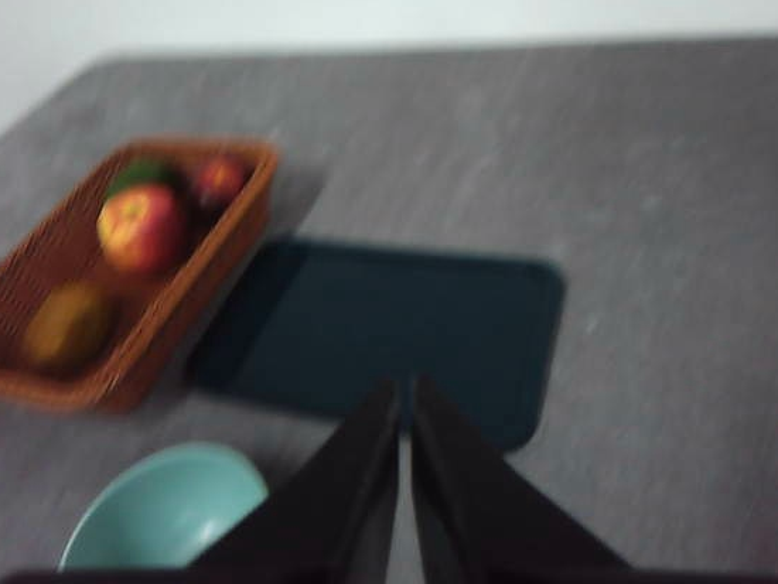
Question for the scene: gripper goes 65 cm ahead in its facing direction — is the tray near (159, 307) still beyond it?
No.
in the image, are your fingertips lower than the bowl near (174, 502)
No.
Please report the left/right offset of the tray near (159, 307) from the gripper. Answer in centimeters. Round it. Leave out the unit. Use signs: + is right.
-18
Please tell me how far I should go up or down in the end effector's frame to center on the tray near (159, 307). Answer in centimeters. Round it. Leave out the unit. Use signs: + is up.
-14
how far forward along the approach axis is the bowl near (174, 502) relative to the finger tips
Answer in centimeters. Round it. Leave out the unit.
20
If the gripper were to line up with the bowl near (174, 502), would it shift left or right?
left
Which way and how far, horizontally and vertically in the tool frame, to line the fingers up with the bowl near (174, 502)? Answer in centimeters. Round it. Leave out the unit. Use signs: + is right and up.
(-14, -21)
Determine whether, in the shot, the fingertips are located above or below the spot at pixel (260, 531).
Above.
